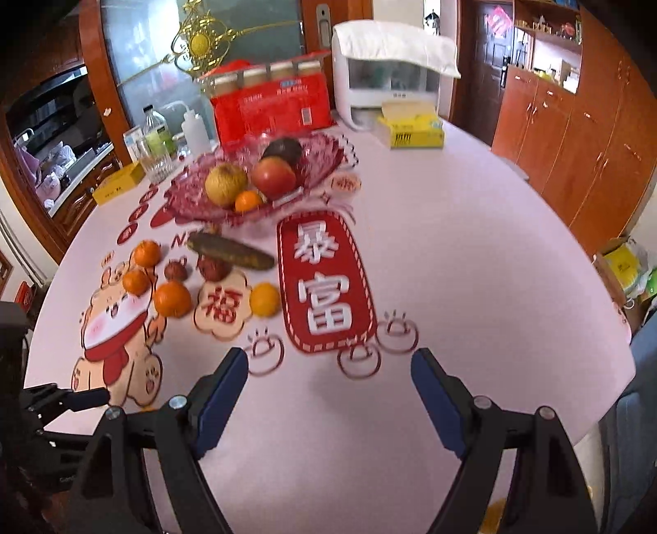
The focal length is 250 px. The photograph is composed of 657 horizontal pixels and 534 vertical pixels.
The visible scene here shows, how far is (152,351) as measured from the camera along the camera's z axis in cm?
23.0

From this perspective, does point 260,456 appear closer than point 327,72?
Yes

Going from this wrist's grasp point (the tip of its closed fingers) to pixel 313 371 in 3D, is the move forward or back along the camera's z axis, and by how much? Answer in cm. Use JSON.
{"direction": "forward", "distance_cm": 8.7}

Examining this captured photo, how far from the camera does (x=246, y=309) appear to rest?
25.9 centimetres

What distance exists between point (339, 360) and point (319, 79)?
1.966 feet

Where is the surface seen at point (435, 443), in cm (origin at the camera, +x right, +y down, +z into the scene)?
(9.0, 13.7, 16.8)

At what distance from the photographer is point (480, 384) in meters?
0.193

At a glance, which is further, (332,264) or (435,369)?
(332,264)

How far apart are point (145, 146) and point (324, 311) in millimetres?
734

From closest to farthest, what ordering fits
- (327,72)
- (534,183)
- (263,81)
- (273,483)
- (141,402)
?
(273,483) < (141,402) < (263,81) < (327,72) < (534,183)

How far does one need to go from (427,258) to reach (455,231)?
76 mm

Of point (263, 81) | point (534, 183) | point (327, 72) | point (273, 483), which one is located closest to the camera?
point (273, 483)

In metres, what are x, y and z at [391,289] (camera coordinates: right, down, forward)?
(0.066, 0.007, 0.263)

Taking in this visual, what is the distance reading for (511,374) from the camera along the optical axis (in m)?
0.193

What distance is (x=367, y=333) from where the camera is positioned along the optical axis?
9.25 inches

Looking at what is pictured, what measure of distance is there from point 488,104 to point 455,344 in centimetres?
302.3

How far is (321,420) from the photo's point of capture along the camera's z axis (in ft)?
0.622

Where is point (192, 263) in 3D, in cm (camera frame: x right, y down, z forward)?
(-18.6, -2.6, 30.6)

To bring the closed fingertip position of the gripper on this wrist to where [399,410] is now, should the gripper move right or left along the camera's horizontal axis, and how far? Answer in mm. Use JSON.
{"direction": "right", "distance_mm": 59}

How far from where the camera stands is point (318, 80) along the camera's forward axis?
45.1 centimetres

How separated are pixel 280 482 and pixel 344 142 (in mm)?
589

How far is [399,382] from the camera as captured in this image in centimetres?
20.4

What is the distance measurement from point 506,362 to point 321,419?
19.1 cm

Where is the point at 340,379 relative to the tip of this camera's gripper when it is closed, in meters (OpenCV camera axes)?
(0.008, 0.049, 0.082)

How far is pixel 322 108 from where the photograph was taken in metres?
0.510

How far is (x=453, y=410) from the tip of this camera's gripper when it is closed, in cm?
7.4

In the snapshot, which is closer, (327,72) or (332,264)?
(332,264)
